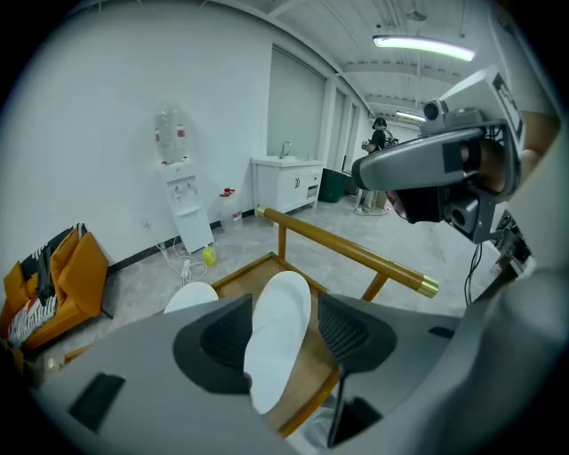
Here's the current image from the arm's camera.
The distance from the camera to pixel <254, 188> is 5.6 ft.
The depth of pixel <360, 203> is 8.6 ft.
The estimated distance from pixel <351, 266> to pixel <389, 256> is 1.9 ft.
